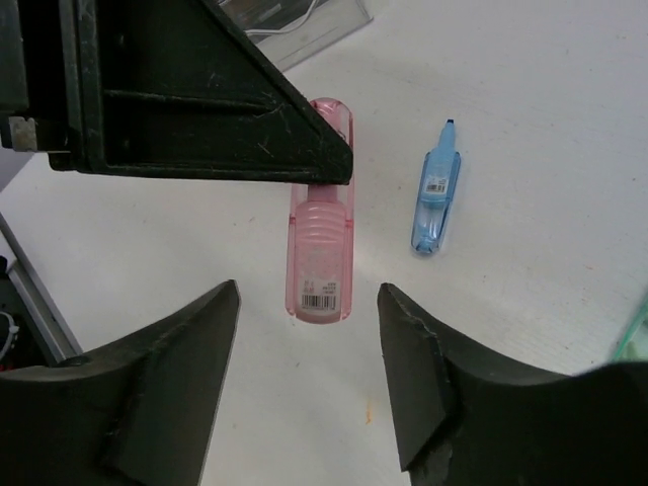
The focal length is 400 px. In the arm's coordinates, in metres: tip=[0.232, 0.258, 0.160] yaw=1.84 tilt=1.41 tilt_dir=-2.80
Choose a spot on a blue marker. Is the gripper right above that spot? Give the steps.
Blue marker: at (441, 164)
Spot straight below the gripper: (307, 293)
Gap right in the image ≈ 0.050 m
Gap up in the image ≈ 0.143 m
Image right, in the arm's axes = (cos(yaw), sin(yaw)) = (cos(1.84), sin(1.84)) = (-0.266, 0.964)
Image up, in the arm's axes = (-sin(yaw), cos(yaw)) = (-0.964, -0.266)
Move = gap right · image right + gap up · image up = 0.050 · (-0.266, 0.964) + 0.143 · (-0.964, -0.266) = (-0.151, 0.010) m
Target = tip + move = (0.232, 0.258) + (-0.151, 0.010) = (0.081, 0.268) m
Length of the move = √((-0.151)² + 0.010²) = 0.151 m
Lined up (within 0.02 m)? 0.151 ≥ 0.02, so no
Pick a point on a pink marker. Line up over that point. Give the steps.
Pink marker: at (320, 225)
Spot straight below the gripper: (307, 293)
Gap right in the image ≈ 0.011 m
Gap up in the image ≈ 0.020 m
Image right, in the arm's axes = (cos(yaw), sin(yaw)) = (cos(1.84), sin(1.84)) = (-0.266, 0.964)
Image up, in the arm's axes = (-sin(yaw), cos(yaw)) = (-0.964, -0.266)
Move = gap right · image right + gap up · image up = 0.011 · (-0.266, 0.964) + 0.020 · (-0.964, -0.266) = (-0.022, 0.005) m
Target = tip + move = (0.232, 0.258) + (-0.022, 0.005) = (0.210, 0.263) m
Length of the move = √((-0.022)² + 0.005²) = 0.023 m
Lined up to begin with (within 0.02 m)? 0.023 ≥ 0.02, so no
